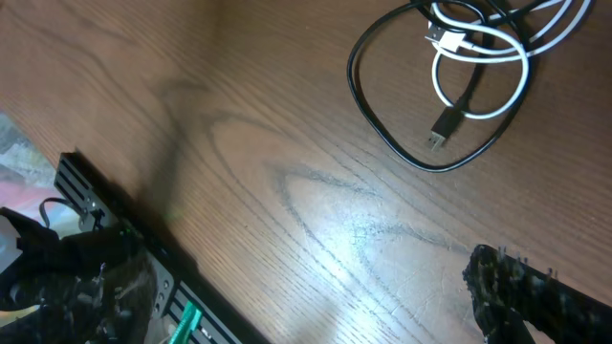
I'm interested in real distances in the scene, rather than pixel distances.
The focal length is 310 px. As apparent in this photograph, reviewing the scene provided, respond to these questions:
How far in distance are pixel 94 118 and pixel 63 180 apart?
0.111m

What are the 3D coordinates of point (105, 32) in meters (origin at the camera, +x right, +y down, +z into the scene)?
(-0.280, -0.195, 0.436)

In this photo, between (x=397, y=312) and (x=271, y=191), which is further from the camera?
(x=271, y=191)

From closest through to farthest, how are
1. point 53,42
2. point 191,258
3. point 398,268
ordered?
point 398,268 → point 191,258 → point 53,42

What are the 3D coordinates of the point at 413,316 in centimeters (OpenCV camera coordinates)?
(9.1, 12.0, 25.3)

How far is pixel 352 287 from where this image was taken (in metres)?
0.277

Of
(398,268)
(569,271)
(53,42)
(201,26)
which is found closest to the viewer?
(569,271)

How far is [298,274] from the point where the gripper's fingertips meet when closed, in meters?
0.219

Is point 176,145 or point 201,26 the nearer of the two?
point 201,26

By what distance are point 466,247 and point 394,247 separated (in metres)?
0.054

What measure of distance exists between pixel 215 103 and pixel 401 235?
23.6 centimetres

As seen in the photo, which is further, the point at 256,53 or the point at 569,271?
the point at 256,53

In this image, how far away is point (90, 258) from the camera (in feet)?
1.109

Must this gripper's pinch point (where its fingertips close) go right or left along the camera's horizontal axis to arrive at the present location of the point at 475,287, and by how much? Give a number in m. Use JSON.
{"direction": "right", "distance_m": 0.051}

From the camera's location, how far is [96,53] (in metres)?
0.451

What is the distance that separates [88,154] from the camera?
0.476 metres

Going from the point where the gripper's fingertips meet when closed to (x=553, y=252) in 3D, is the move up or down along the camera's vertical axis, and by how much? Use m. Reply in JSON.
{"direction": "down", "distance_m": 0.021}

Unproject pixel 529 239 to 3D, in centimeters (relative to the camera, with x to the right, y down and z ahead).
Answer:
(15.7, 4.8, 21.3)

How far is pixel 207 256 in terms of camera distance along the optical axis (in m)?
0.362

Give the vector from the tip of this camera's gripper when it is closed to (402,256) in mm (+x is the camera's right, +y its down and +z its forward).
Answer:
(82, 36, 160)

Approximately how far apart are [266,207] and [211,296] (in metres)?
0.131

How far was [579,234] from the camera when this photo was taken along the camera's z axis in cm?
20.0

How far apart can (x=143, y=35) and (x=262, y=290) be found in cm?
34.9

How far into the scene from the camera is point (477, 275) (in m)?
0.089

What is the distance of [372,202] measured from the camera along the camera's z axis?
26.5cm

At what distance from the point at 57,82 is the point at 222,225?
0.409 m

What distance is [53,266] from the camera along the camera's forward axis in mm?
302
